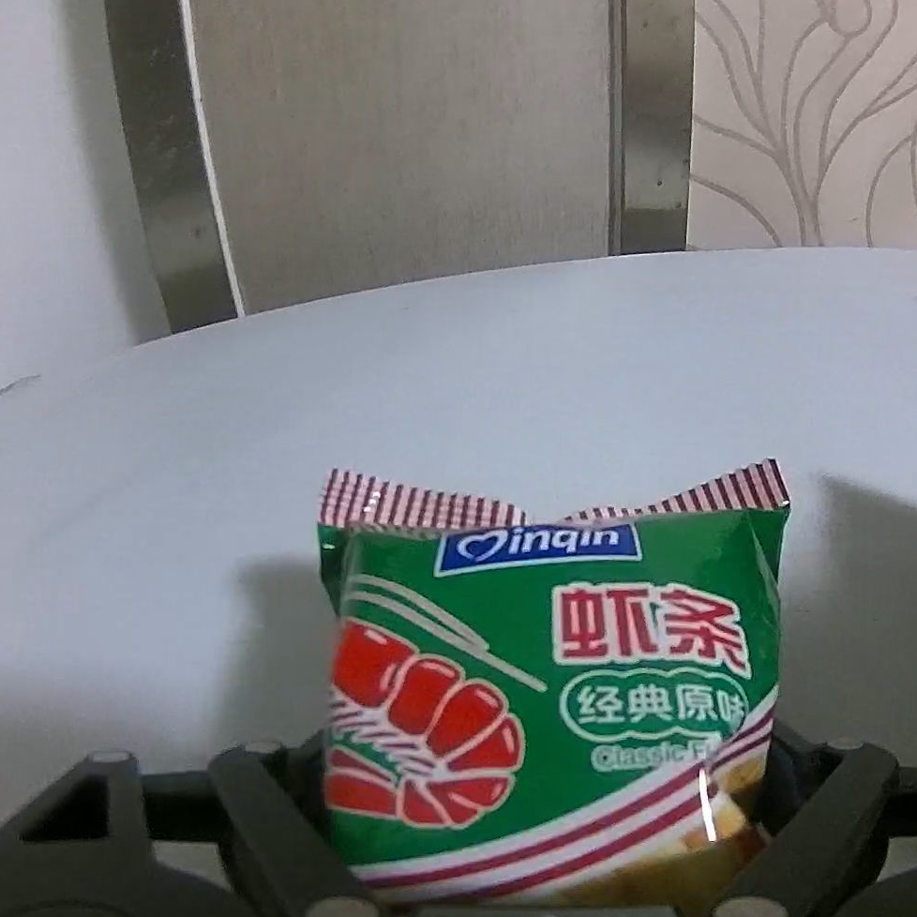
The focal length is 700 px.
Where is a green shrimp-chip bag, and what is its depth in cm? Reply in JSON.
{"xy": [549, 703], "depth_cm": 9.3}
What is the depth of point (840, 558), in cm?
21.3
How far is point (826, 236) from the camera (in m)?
0.585
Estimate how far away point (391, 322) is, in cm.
35.1
